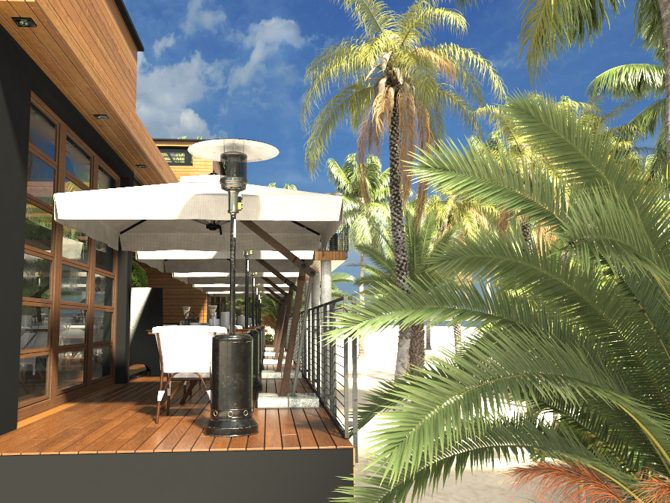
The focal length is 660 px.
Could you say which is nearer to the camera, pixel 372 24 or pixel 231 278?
pixel 231 278

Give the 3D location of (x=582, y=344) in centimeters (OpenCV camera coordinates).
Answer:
(165, 62, 447)

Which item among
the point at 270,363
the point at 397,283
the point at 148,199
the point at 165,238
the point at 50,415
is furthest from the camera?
the point at 397,283

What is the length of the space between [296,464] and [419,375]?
1.33 meters

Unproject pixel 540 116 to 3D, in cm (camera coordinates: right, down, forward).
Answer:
(156, -102, 508)

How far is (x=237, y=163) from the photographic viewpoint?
5.03 metres

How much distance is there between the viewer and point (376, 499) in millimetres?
3728

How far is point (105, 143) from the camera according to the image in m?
7.87

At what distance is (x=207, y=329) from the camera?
543 cm

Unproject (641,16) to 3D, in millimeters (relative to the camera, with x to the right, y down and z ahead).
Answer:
(6228, -4789, 13660)

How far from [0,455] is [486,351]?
3072 millimetres

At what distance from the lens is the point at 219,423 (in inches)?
187

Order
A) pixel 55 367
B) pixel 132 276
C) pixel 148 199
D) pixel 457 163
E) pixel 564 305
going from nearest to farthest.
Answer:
pixel 457 163
pixel 564 305
pixel 148 199
pixel 55 367
pixel 132 276

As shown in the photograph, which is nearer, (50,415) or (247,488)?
(247,488)

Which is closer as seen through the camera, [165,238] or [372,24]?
[165,238]

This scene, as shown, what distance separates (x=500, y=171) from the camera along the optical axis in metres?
4.15

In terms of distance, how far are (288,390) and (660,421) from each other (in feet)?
16.3

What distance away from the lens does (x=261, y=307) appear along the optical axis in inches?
1465

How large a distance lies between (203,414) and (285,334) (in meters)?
4.12

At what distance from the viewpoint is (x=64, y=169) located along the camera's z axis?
264 inches

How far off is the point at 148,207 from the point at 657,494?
4.15 m

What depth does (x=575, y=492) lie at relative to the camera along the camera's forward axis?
4908mm

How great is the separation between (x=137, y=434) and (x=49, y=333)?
203 cm
